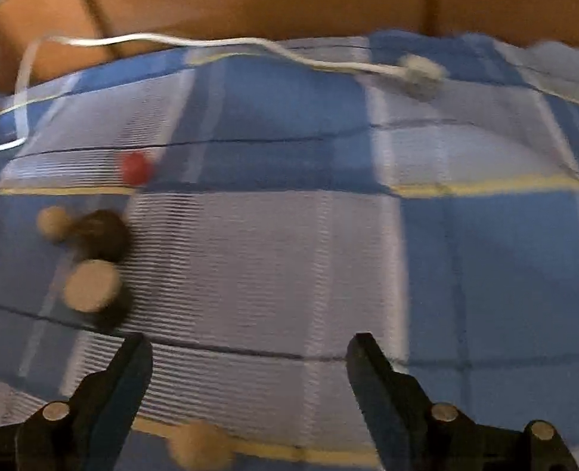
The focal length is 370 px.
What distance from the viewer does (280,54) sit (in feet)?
1.064

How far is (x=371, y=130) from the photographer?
24.1 cm

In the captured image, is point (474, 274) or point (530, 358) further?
point (474, 274)

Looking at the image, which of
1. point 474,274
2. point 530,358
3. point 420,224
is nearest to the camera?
point 530,358

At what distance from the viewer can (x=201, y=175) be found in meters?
0.250

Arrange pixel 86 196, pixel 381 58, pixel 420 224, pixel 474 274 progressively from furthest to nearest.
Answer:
1. pixel 381 58
2. pixel 86 196
3. pixel 420 224
4. pixel 474 274

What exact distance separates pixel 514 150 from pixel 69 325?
301 mm

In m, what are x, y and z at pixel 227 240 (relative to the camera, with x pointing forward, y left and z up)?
(0.217, 0.037, -0.003)

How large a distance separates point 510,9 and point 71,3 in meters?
0.527

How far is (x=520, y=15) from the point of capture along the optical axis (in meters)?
0.307

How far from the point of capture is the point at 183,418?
6.10 inches

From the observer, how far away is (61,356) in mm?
176

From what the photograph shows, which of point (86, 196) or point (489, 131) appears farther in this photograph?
point (86, 196)

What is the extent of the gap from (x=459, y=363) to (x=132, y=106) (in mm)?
341

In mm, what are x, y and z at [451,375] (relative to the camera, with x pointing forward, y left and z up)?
(156, -80, -67)

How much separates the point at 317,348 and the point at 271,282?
4.6 cm

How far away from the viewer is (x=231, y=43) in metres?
0.332

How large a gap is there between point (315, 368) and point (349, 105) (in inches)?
7.05

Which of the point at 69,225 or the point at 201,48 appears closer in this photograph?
the point at 69,225

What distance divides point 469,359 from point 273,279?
0.113 meters

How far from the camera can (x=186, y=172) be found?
0.830ft

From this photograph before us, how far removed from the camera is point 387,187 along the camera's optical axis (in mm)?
228

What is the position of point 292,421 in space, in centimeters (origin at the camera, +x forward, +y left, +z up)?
(15.2, -0.3, -8.4)
